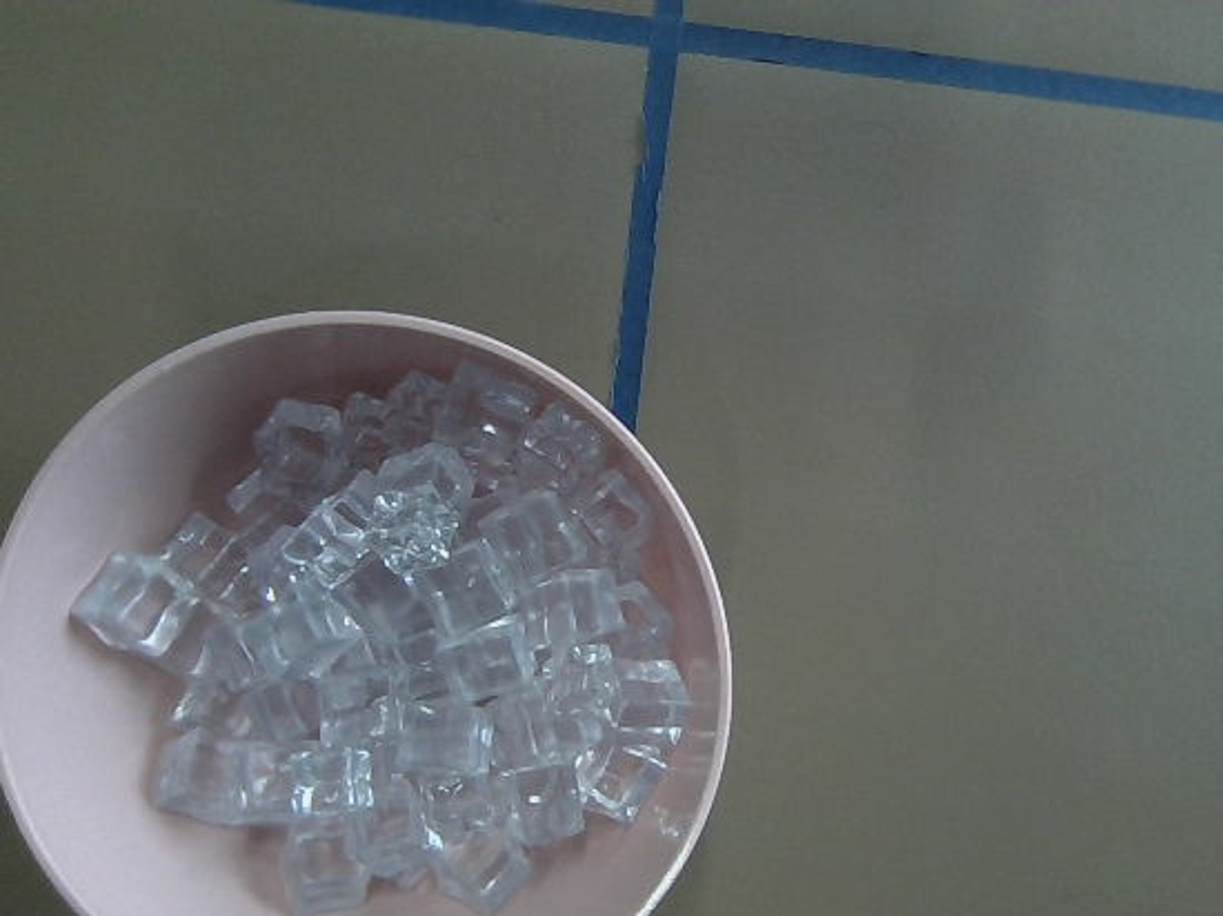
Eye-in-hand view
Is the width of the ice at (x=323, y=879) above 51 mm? No
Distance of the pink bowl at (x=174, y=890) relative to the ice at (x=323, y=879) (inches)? 1.7 in
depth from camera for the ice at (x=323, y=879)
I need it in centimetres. 33.1 cm
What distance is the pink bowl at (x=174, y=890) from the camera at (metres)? 0.309 m
